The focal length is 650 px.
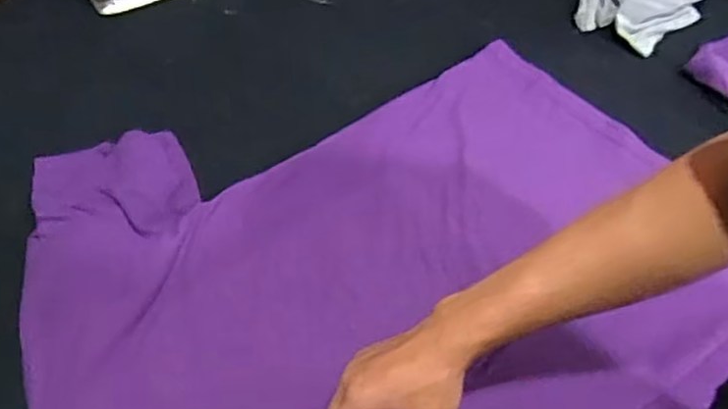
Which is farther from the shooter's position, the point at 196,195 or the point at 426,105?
the point at 426,105

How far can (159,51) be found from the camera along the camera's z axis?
2.962 ft

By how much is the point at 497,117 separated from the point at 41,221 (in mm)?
528

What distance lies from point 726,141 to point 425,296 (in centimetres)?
30.1

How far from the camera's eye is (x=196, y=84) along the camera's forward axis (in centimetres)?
91.4

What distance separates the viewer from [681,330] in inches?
26.70

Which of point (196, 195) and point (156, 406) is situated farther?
point (196, 195)

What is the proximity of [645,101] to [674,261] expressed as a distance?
1.433 feet

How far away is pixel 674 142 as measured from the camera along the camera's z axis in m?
0.877

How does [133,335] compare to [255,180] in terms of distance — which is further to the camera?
[255,180]

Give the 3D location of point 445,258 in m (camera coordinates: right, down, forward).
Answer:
(0.080, 0.057, 0.719)

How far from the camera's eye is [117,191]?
685 millimetres

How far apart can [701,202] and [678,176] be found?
24mm

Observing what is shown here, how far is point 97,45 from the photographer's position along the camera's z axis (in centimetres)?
87.8

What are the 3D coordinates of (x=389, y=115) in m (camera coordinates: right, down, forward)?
(0.025, -0.106, 0.794)

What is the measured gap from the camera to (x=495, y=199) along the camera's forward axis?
2.460 ft

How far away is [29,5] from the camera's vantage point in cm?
86.1

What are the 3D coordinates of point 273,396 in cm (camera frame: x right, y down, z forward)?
(-8.9, 18.6, 62.7)

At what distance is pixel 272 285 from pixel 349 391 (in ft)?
0.567

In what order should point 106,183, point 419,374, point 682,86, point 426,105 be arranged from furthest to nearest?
point 682,86
point 426,105
point 106,183
point 419,374

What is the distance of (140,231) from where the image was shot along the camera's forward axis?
0.668 meters

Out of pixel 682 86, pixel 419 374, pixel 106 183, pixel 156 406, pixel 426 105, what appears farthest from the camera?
pixel 682 86

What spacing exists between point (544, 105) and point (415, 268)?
0.255m
